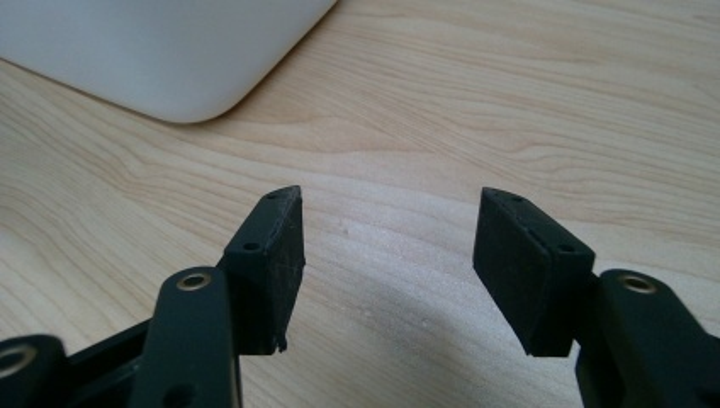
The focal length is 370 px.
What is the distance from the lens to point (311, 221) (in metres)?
0.155

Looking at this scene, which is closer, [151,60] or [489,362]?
[489,362]

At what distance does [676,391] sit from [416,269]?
0.311ft

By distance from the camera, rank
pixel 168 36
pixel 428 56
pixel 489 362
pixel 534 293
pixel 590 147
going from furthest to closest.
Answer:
pixel 428 56 > pixel 590 147 > pixel 168 36 > pixel 489 362 > pixel 534 293

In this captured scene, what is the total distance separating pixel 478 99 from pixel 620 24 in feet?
0.347

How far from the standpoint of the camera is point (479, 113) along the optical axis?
181 mm

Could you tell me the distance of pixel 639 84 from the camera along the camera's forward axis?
18.4 centimetres

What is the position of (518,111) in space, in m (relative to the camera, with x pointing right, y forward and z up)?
(0.078, 0.179, 0.046)

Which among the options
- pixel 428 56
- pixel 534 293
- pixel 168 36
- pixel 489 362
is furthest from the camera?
pixel 428 56

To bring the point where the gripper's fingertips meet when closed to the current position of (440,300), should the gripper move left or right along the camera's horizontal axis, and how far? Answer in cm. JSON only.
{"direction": "right", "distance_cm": 2.1}

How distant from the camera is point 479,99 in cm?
18.6

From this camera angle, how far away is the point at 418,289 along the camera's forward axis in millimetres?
136

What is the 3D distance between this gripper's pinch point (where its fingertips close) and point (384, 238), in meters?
0.036

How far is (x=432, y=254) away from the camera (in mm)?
143

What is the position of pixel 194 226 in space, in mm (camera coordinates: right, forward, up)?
(-70, 158, -9)

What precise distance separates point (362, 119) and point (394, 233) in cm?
6.5

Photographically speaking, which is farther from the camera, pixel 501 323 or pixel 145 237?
pixel 145 237

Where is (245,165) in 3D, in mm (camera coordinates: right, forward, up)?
(-53, 174, 19)

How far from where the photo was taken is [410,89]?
7.60 inches

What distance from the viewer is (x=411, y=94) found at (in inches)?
7.52

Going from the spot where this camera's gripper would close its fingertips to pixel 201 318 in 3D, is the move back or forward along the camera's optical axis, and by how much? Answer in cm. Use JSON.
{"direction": "back", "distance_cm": 5.2}

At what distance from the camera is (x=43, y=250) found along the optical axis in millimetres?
158

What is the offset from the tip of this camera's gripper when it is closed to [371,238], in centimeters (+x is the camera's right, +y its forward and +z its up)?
(-0.4, 3.6, -0.5)

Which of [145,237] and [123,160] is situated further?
[123,160]

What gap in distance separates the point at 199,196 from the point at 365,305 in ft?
0.297

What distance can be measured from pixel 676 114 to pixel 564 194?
0.076 metres

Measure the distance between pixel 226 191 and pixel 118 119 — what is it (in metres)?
0.087
